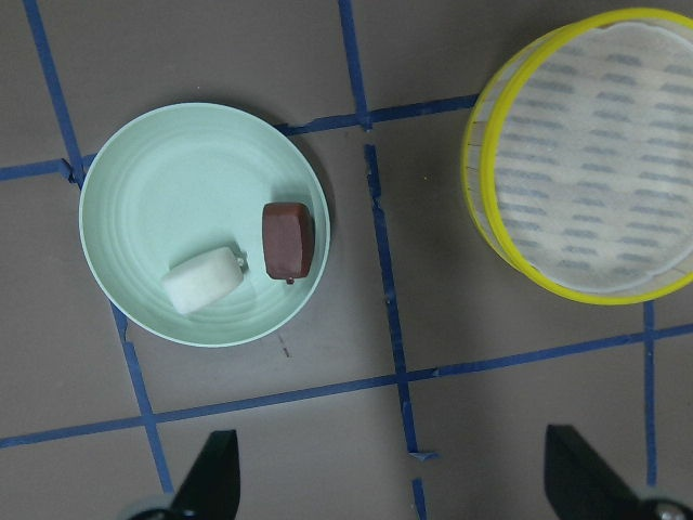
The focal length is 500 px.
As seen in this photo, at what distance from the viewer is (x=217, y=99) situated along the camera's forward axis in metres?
0.411

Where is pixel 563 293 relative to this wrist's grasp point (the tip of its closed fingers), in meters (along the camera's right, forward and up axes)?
(0.160, 0.244, 0.032)

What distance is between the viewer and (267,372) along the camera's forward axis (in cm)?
47.1

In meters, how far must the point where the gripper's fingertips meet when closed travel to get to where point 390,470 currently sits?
0.376

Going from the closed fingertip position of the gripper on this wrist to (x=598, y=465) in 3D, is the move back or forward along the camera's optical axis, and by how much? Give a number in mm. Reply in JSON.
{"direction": "back", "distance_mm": 38}

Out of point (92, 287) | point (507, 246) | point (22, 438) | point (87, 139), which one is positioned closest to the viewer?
point (507, 246)

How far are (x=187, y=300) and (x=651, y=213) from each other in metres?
0.397

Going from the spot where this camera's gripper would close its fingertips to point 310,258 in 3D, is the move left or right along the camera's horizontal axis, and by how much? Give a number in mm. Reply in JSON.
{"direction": "left", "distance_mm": 45}

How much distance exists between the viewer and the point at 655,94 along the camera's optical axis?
0.402 m

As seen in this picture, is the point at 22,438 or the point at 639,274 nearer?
the point at 639,274

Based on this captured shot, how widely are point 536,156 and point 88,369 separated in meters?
0.436

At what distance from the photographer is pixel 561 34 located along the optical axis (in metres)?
0.355

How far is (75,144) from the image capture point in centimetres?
41.4

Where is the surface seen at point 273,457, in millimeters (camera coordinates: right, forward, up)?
(-74, 492, -192)

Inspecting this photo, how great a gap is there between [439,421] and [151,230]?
1.061ft

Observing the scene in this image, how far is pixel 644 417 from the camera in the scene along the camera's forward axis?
1.661 ft

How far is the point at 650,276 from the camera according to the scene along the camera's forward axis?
426 mm

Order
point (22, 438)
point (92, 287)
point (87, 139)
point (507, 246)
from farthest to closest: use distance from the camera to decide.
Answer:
1. point (22, 438)
2. point (92, 287)
3. point (87, 139)
4. point (507, 246)

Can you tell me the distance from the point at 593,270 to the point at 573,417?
0.164 metres

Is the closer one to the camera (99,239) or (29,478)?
(99,239)

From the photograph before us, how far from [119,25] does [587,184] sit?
398 mm

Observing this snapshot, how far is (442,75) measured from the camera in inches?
16.40

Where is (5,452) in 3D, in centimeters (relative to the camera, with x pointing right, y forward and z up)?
(-32.7, 47.5, -18.1)

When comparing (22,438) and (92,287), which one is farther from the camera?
(22,438)

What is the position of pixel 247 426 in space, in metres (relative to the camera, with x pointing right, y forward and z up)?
(-0.098, 0.483, -0.158)

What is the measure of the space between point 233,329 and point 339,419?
13.9cm

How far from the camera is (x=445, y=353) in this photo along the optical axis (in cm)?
47.7
